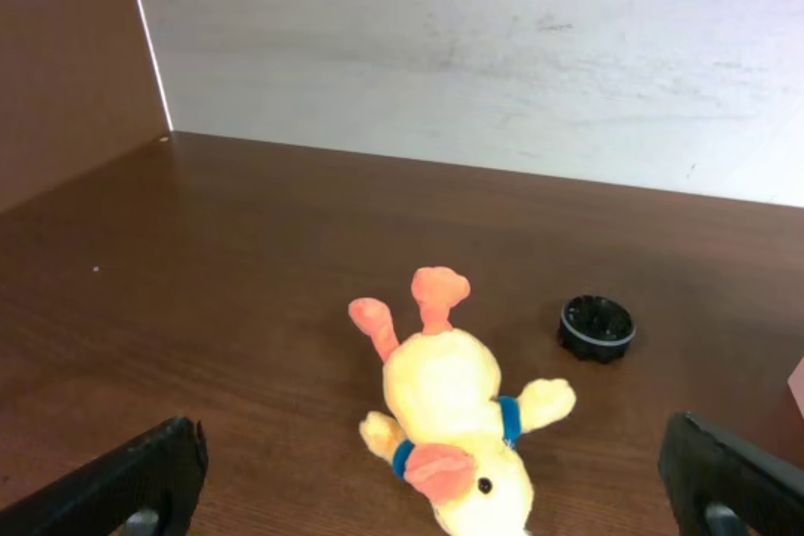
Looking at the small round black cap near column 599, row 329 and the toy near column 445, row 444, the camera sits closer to the toy.
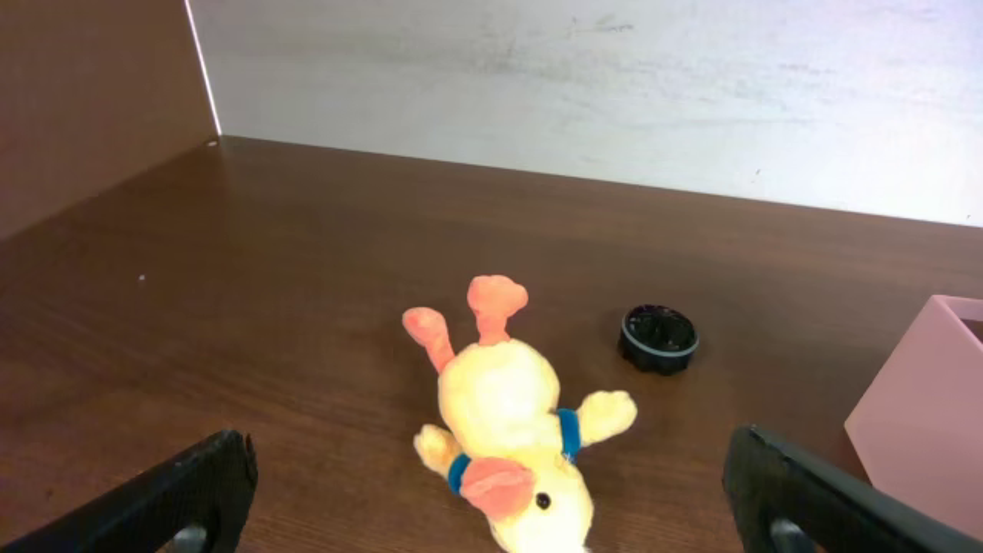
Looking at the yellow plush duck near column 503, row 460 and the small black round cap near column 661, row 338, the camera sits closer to the yellow plush duck.
